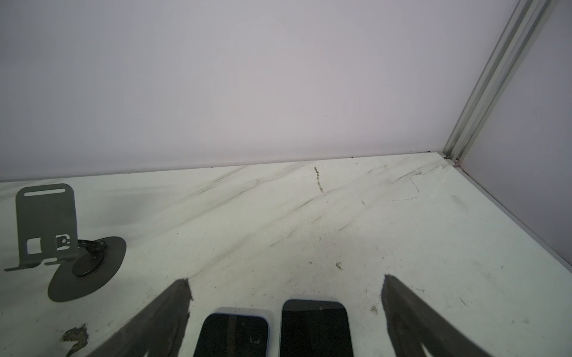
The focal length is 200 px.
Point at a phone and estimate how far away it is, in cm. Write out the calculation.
Location: (314, 330)
Edges: (281, 328), (349, 328)
Size in pixels = 349 - 281 = 68 px
Physical size ~ 6.9 cm
Depth = focal length * physical size / size in pixels = 200 * 6.9 / 68 = 20.3 cm
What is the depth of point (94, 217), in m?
0.34
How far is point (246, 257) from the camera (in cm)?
27.6
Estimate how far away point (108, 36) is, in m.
0.32
